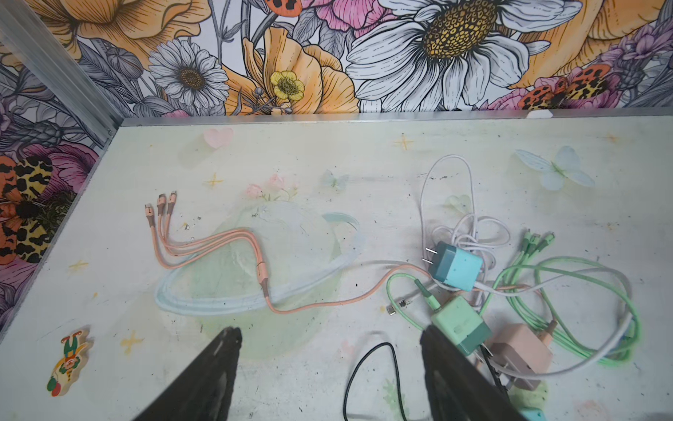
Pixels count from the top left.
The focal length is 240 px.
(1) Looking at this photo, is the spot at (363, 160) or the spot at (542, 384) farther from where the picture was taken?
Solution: The spot at (363, 160)
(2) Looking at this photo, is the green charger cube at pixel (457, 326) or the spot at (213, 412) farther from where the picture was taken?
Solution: The green charger cube at pixel (457, 326)
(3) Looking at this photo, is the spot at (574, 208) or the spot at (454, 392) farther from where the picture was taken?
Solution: The spot at (574, 208)
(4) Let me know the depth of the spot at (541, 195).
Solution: 39.0 cm
